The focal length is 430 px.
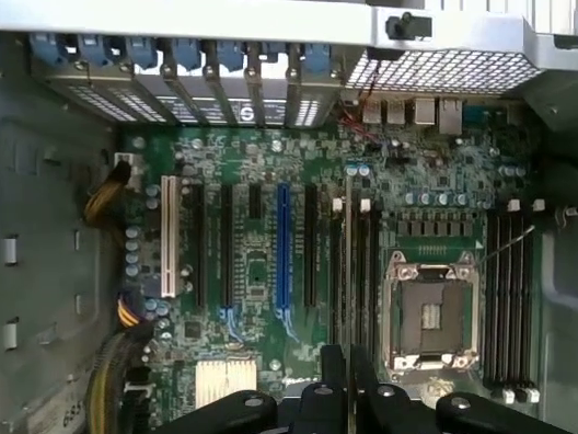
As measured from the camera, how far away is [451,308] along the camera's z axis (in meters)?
0.328

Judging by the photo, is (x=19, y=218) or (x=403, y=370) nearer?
(x=19, y=218)

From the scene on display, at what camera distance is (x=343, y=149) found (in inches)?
12.84

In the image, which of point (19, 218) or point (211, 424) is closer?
point (211, 424)

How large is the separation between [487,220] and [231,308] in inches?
8.19

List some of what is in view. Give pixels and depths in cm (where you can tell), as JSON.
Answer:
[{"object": "ram", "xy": [348, 255]}, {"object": "CPU socket", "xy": [434, 313], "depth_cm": 32.7}]

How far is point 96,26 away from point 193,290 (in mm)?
194

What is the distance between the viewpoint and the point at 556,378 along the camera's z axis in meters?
0.312

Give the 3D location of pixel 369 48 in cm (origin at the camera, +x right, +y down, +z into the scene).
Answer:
(3.6, -7.4, 19.0)

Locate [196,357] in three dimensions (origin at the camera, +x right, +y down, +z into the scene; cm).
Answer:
(-6.9, 10.5, 32.3)

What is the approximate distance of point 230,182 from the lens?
0.324m

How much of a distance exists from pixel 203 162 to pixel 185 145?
0.71 inches

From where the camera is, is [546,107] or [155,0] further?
[546,107]

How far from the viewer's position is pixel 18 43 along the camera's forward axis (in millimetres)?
201

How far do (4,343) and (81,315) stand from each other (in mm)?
75

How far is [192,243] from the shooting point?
1.055ft

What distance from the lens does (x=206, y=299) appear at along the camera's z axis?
1.054 ft

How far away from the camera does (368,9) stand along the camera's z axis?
6.89 inches
